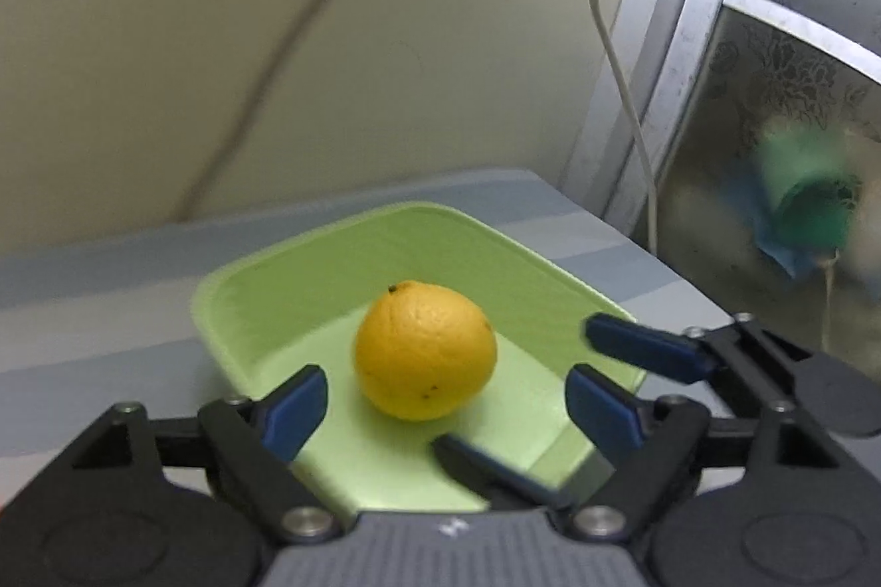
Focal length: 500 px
<question>Wider than 4cm? I mean the big yellow citrus @ (424,352). Return JSON.</question>
<answer>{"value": true}</answer>
<question>What depth would a depth sensor at the camera report for the big yellow citrus @ (424,352) (cm)? Return JSON.</question>
<answer>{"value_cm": 20.0}</answer>
<question>the depth at the pale green square plastic tray @ (288,307) (cm)? Return JSON.</question>
<answer>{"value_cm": 25.0}</answer>
